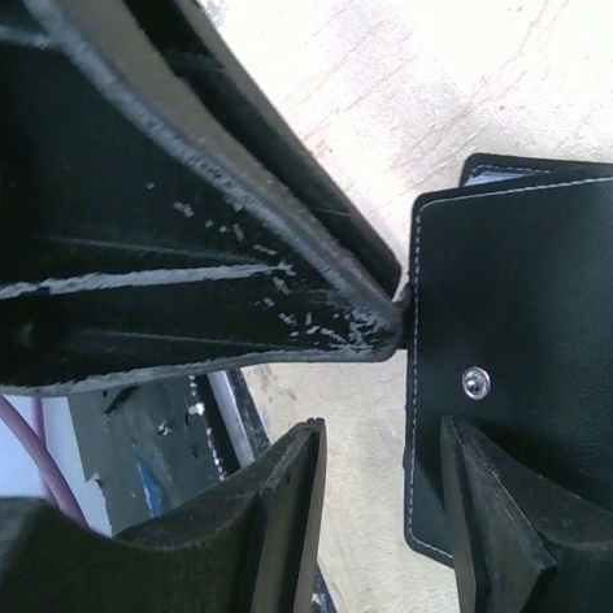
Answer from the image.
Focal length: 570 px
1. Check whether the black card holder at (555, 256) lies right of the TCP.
yes
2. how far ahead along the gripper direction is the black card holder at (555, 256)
about 1.9 centimetres
